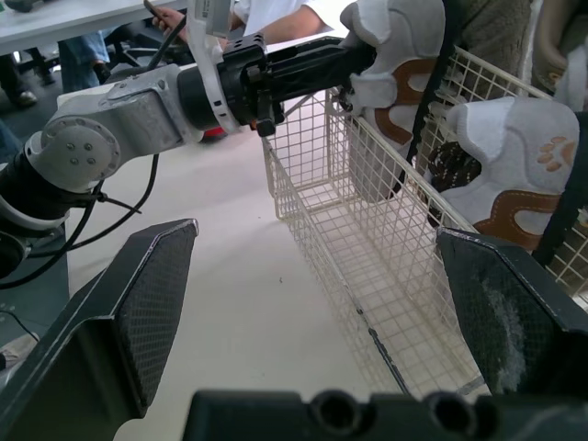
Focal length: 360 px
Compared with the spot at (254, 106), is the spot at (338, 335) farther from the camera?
Yes
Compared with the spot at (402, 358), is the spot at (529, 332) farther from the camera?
No
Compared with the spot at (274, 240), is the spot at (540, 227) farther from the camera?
No
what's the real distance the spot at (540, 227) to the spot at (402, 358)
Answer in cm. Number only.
15.6
